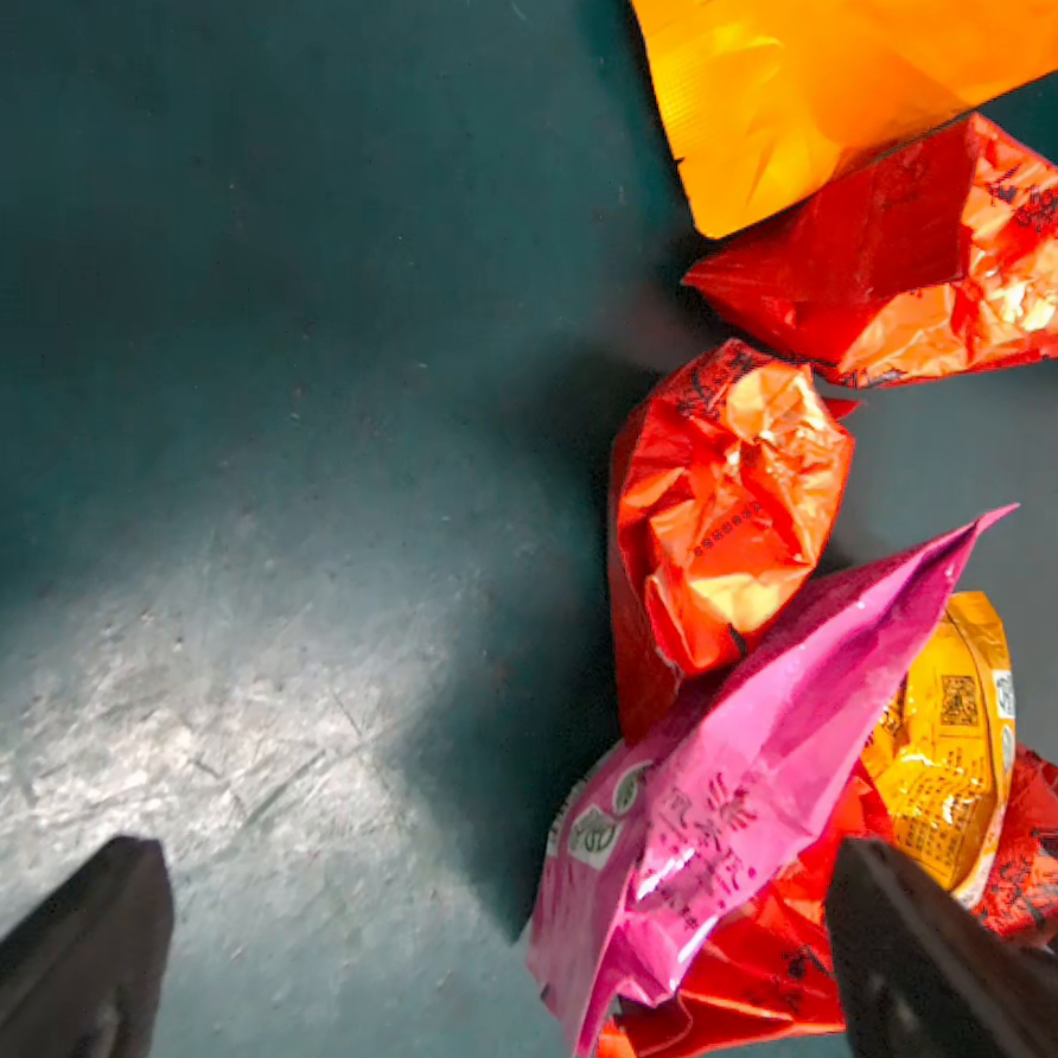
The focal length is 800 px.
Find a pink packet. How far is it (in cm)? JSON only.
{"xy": [699, 804], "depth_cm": 15.0}
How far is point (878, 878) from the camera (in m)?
0.09
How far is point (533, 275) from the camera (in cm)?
16.3
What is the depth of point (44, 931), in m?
0.07
